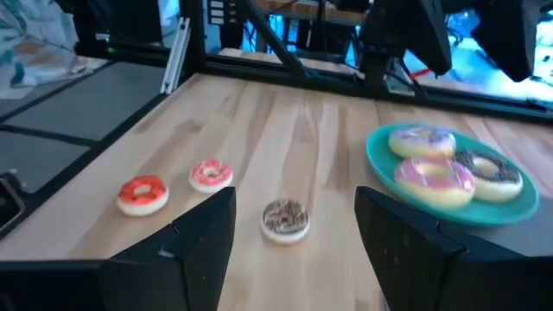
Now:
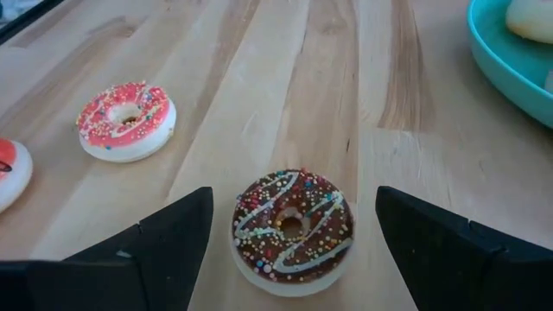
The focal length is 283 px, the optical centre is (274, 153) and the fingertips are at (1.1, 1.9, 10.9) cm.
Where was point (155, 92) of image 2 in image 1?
[224, 164]
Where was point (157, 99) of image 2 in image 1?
[226, 167]
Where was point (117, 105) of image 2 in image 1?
[207, 168]
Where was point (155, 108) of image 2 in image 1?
[226, 171]
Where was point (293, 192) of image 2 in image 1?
[286, 206]
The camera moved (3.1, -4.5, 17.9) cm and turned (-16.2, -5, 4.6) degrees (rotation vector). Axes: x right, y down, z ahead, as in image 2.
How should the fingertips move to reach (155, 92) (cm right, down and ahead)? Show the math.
Same point in image 1: (224, 164)
Lens distortion: small
Corrected for the turn = (224, 164) rotated by (16.2, 5, -4.6) degrees = (246, 86)
Parallax in x = 246 − 155 = 91 px
Pixels from centre = 246 − 274 = -28 px
Depth = (focal length × move right − pixels from centre × move ahead) / parallax = (283 × 3.1 − (-28) × 17.9) / 91 = (877.3 − (-501.2)) / 91 = 1378.5 / 91 = 15.1 cm
Right of the camera = (x − centre x) × depth / focal length = (155 − 274) × 15.1 / 283 = -6.3 cm
Down from the camera = (y − centre y) × depth / focal length = (92 − 153) × 15.1 / 283 = -3.3 cm
From the fingertips = (right, down, depth) − fingertips = (-6.3, -3.3, 15.1) − (1.1, 1.9, 10.9) = (-7.4, -5.2, 4.2) cm
Between the fingers? no
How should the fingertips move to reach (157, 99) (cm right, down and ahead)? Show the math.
Same point in image 1: (226, 167)
Lens distortion: small
Corrected for the turn = (226, 167) rotated by (16.2, 5, -4.6) degrees = (248, 89)
Parallax in x = 248 − 157 = 91 px
Pixels from centre = 248 − 274 = -26 px
Depth = (focal length × move right − pixels from centre × move ahead) / parallax = (283 × 3.1 − (-26) × 17.9) / 91 = (877.3 − (-465.4)) / 91 = 1342.7 / 91 = 14.8 cm
Right of the camera = (x − centre x) × depth / focal length = (157 − 274) × 14.8 / 283 = -6.1 cm
Down from the camera = (y − centre y) × depth / focal length = (99 − 153) × 14.8 / 283 = -2.8 cm
From the fingertips = (right, down, depth) − fingertips = (-6.1, -2.8, 14.8) − (1.1, 1.9, 10.9) = (-7.2, -4.7, 3.9) cm
Between the fingers? no
